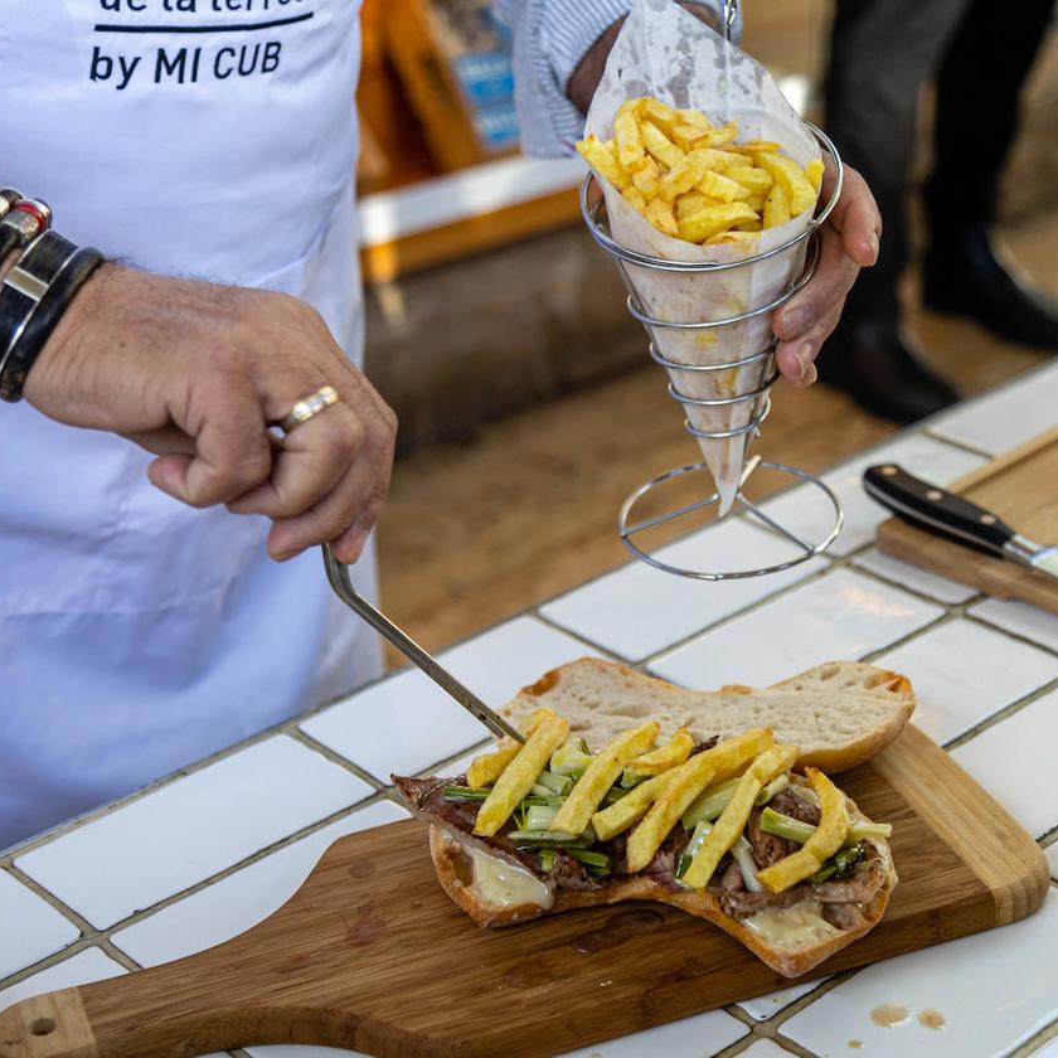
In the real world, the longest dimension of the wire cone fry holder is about 8.7 in.
